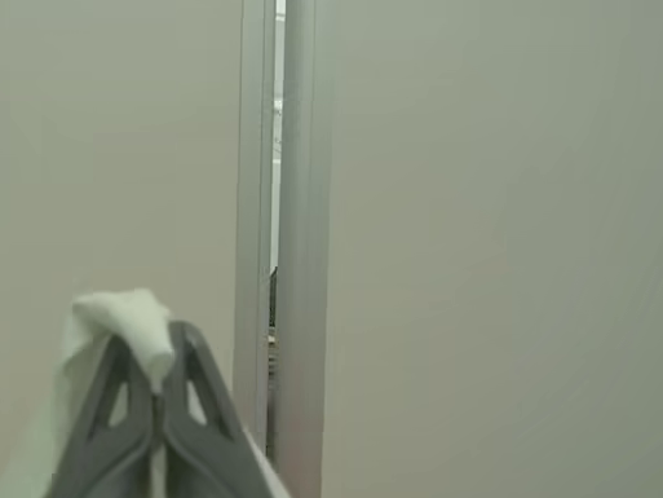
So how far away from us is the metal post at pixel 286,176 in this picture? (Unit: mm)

Approximately 478 millimetres.

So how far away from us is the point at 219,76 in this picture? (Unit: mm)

Approximately 455 millimetres.

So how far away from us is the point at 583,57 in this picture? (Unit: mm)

Approximately 594 millimetres.

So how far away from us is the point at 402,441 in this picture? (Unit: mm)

Approximately 523 millimetres.

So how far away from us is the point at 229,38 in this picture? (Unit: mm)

Approximately 457 millimetres.

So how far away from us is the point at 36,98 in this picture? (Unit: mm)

Approximately 401 millimetres.

